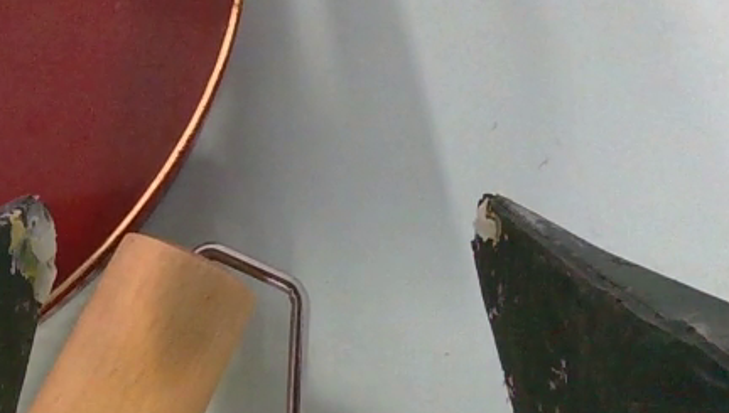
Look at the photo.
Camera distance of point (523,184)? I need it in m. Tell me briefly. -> 0.229 m, roughly.
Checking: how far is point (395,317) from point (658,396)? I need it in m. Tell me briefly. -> About 0.127 m, straight-line.
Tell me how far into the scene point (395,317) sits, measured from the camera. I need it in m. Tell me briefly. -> Looks like 0.214 m.
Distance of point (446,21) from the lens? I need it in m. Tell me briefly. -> 0.250 m from the camera.
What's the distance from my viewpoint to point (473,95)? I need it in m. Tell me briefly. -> Somewhere near 0.240 m.
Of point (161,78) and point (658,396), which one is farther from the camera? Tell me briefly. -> point (161,78)
